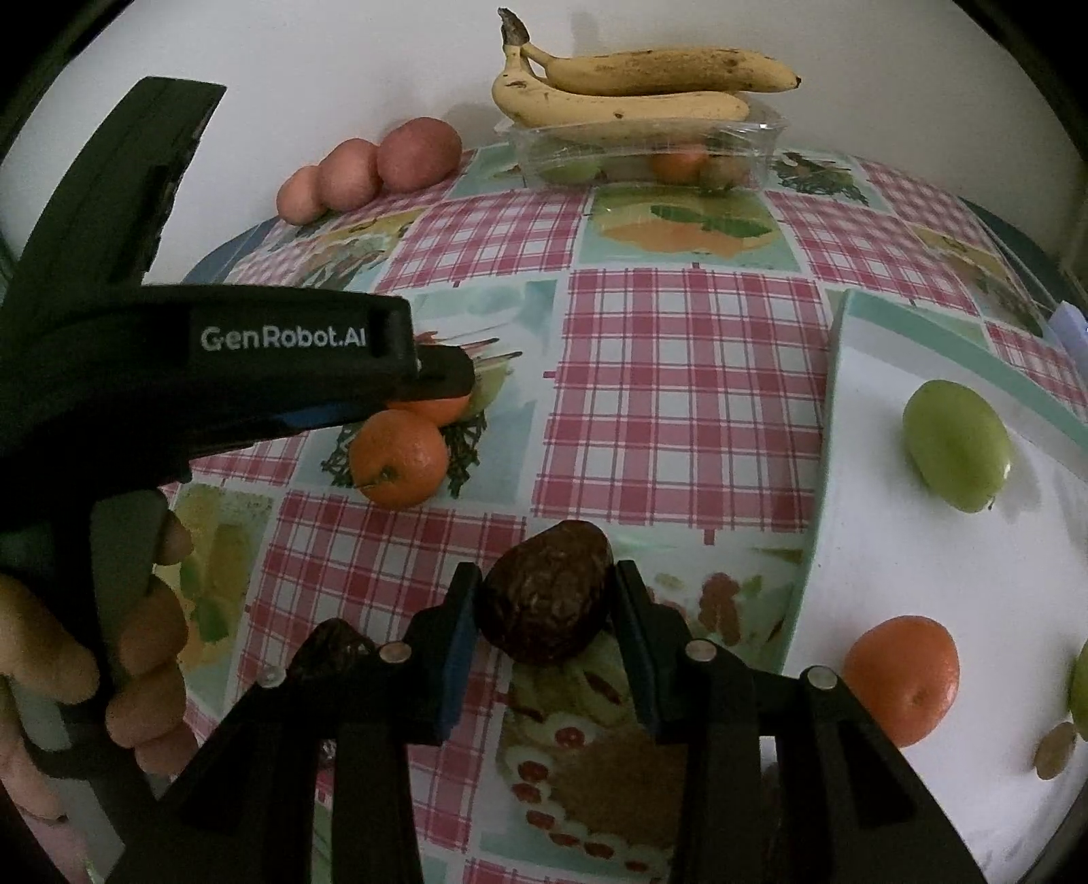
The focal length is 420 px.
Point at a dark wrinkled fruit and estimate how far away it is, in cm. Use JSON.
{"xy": [542, 596], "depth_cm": 10.4}
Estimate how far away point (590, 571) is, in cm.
11.1
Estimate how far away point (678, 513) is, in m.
0.132
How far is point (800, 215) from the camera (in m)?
0.189
